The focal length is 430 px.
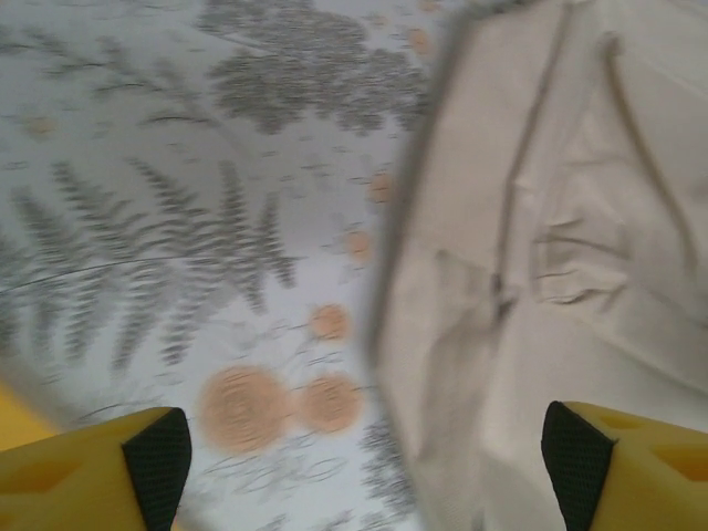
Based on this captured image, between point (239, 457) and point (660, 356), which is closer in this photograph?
point (239, 457)

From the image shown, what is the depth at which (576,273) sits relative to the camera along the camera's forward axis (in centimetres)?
24.7

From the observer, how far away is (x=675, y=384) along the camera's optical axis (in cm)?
25.0

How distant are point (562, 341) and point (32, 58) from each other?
0.973 ft

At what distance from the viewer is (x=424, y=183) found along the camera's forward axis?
22.7 cm

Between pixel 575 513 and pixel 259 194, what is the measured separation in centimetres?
18.4

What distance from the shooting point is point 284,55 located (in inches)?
9.14

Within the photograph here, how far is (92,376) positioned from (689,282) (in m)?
0.33

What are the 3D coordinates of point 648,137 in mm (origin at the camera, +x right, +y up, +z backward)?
(175, 77, -256)

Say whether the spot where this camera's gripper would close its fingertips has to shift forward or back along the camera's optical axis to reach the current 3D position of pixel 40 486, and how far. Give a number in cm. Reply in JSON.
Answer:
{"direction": "back", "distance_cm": 2.3}

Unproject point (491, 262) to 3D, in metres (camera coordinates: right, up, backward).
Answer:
(0.072, 0.002, -0.231)

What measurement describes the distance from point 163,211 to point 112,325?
5.7cm

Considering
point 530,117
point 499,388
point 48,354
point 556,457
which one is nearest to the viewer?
point 556,457

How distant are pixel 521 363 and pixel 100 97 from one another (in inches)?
9.65

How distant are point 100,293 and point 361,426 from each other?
13.7 cm

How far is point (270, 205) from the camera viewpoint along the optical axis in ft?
0.71

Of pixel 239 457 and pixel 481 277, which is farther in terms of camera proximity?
pixel 481 277

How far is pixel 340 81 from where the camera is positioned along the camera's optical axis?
0.783 feet

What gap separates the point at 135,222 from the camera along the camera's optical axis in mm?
200

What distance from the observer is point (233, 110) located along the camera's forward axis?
220mm

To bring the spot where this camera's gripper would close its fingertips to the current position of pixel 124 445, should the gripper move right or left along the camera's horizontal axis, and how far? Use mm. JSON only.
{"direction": "left", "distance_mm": 41}

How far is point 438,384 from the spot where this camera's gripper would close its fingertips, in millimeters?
122

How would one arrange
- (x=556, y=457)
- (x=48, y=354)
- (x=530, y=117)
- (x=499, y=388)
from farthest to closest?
1. (x=530, y=117)
2. (x=499, y=388)
3. (x=48, y=354)
4. (x=556, y=457)

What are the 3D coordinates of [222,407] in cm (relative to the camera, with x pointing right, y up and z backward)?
(-6.2, -6.5, -19.8)

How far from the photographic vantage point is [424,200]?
0.23 meters

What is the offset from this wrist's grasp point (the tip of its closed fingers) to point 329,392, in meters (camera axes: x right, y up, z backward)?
(-0.016, -0.028, -0.119)

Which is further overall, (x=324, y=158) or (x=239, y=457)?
(x=324, y=158)
